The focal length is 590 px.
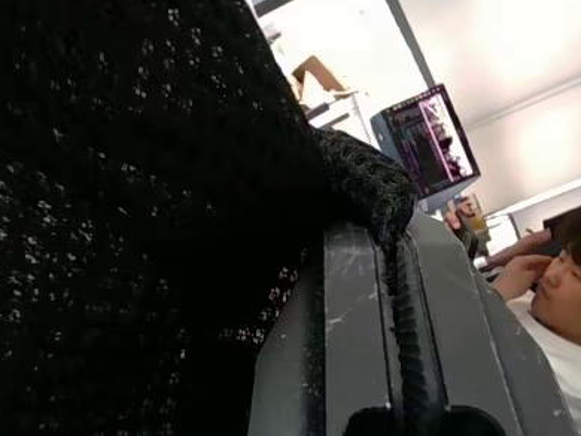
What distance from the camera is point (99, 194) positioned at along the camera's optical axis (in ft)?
0.274

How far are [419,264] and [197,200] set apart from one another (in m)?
0.031

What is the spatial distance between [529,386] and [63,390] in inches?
2.70

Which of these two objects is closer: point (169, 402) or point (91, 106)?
point (91, 106)

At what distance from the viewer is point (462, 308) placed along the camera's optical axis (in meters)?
0.066

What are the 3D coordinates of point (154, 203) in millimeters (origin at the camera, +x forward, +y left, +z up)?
(83, 19, 2)

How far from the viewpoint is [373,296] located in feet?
0.217

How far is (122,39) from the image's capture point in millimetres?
68

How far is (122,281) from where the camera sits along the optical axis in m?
0.092

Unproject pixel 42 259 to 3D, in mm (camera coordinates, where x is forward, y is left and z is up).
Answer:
(88, 36, -6)

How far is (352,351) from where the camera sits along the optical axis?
2.41 inches

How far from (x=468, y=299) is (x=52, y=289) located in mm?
60

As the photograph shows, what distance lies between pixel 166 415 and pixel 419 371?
0.054 m

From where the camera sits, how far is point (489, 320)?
0.066m

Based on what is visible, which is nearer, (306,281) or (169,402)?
(306,281)

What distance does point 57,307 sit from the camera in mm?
90

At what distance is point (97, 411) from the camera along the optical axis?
0.095 m

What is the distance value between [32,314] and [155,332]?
0.019 meters

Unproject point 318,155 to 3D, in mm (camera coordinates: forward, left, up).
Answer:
(81, -4, 9)

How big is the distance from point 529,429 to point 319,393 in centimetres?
2.1
